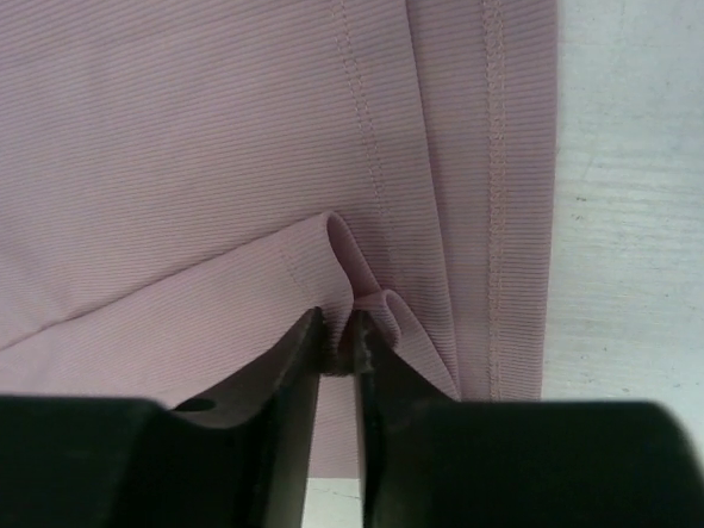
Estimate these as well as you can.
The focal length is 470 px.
- farther from lens, the surface at (454, 143) or the pink hem at (368, 287): pink hem at (368, 287)
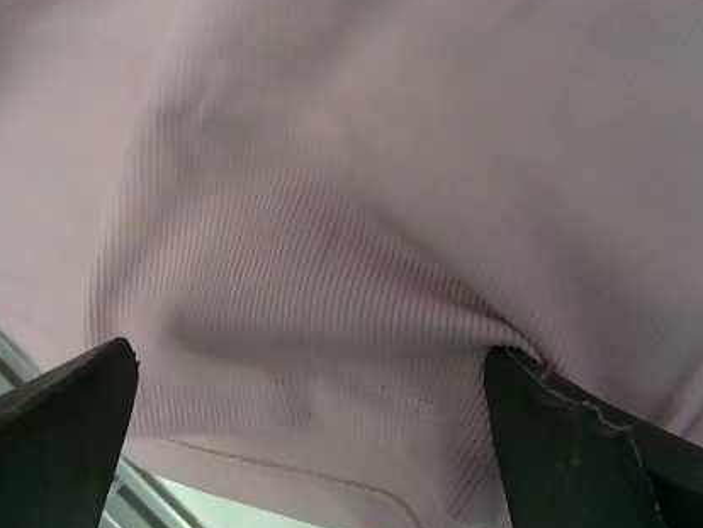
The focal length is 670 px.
- farther from lens, the hem at (304, 464) or the surface at (552, 484): hem at (304, 464)
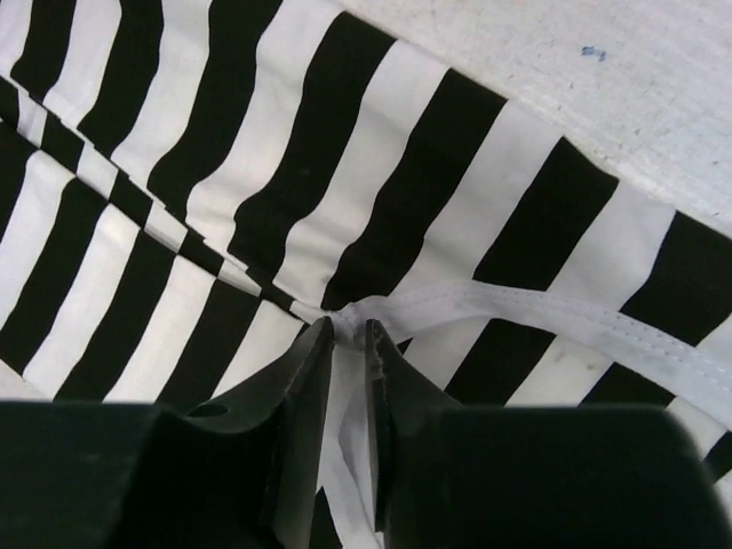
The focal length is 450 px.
- farther from lens, the white strap at (538, 315) or the surface at (257, 180): surface at (257, 180)
